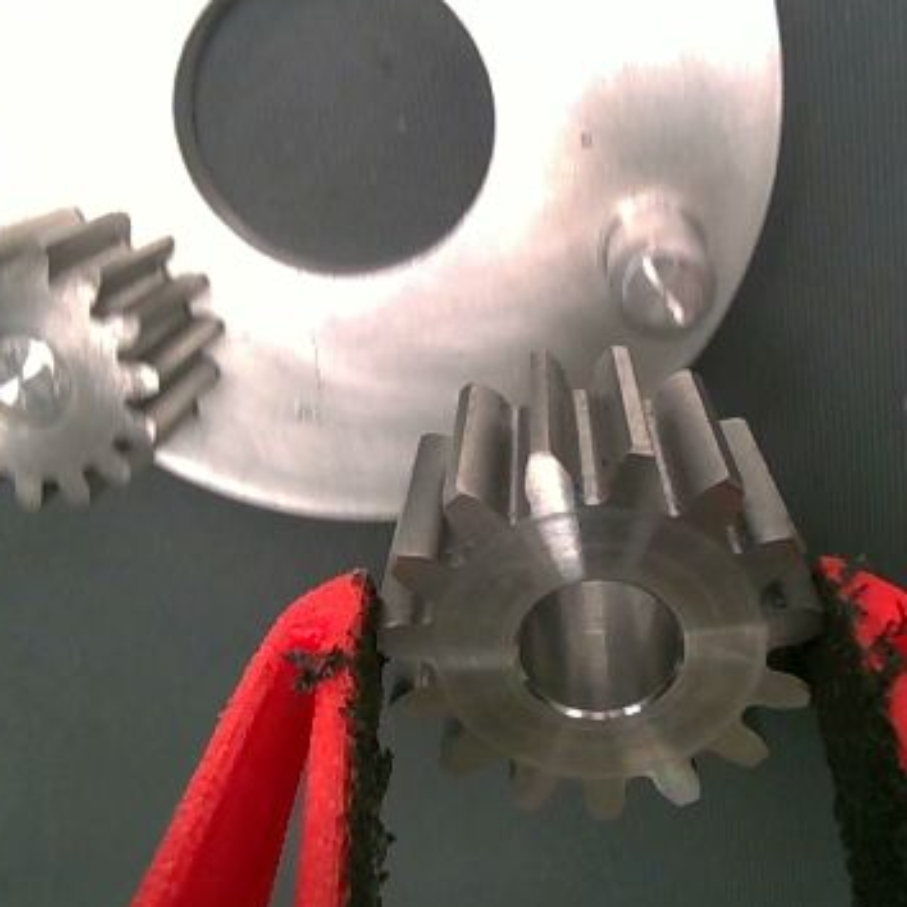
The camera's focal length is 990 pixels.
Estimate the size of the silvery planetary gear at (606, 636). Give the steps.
True size ≈ 4.4 cm
Endpoints: (501, 395), (679, 804)
Size in the image = √((679 - 501)² + (804 - 395)²) = 446 px
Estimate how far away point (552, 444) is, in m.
0.090
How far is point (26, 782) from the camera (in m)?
0.207
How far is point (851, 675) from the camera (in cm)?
8.3
